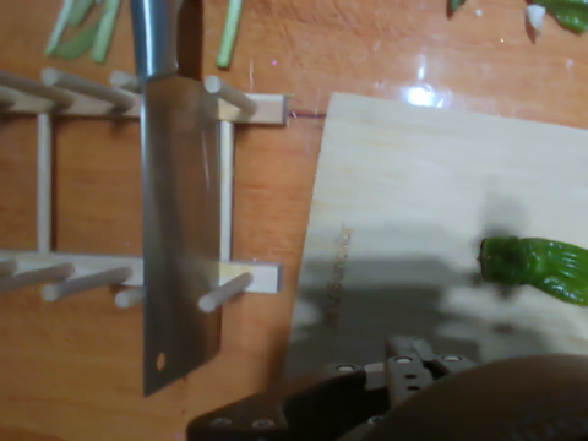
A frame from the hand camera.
From where the picture was taken, pixel column 252, row 270 is about 38.1 centimetres away.
Taking depth into account, pixel column 386, row 259 and pixel column 434, row 221 are 4.0 centimetres apart.
The distance from the camera to pixel column 434, row 221 is 36.1 centimetres.
In this image, the depth of pixel column 146, row 146 is roughly 29.8 centimetres.
Looking through the camera, pixel column 406, row 303 is about 36.7 centimetres away.
Measured point to point, pixel column 146, row 146 and pixel column 550, row 34 are 26.8 centimetres apart.
